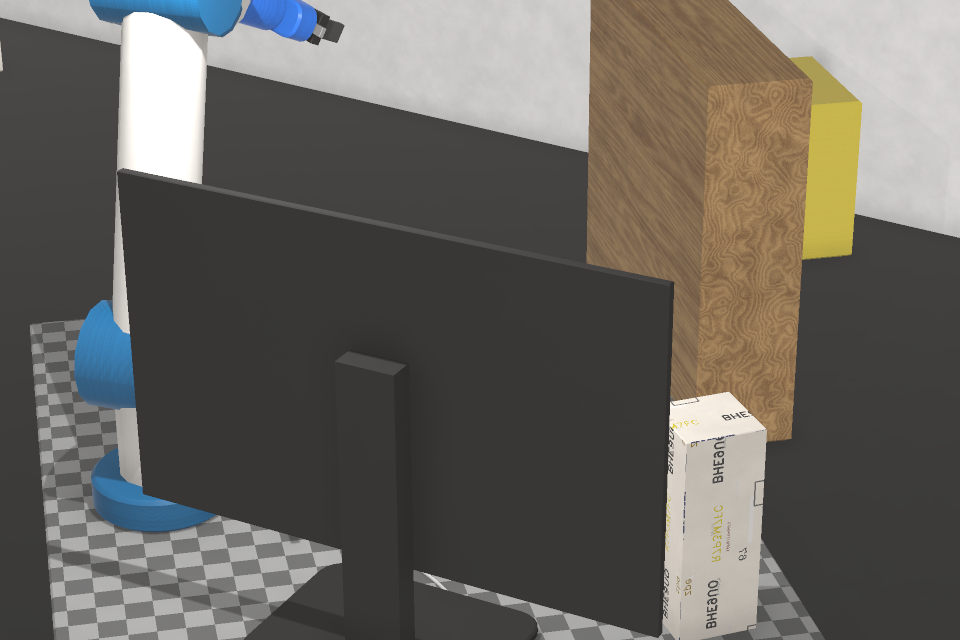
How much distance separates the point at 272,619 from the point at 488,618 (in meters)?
0.189

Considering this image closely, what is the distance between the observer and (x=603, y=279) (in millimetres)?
1704

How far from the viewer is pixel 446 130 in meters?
4.927

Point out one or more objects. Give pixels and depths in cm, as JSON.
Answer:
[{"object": "box", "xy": [713, 517], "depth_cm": 190.9}]

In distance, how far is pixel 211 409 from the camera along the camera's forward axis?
194.6 centimetres

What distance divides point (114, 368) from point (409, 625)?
0.384 meters

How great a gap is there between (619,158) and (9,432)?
3.705ft

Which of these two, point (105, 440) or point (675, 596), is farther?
point (105, 440)

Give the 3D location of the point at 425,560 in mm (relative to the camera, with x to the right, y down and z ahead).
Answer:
(-46, 202, 1897)

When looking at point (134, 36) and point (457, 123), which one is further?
point (457, 123)

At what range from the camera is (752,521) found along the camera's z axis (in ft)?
6.315

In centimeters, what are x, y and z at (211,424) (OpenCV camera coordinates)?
(-23.2, 9.0, 195.3)

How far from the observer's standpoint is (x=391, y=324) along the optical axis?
1817 mm

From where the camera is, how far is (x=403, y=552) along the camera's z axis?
188.2 cm

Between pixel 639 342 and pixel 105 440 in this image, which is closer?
pixel 639 342

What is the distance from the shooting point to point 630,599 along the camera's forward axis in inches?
71.27

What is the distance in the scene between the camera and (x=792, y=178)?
3441mm

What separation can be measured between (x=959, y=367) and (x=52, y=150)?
203.2cm
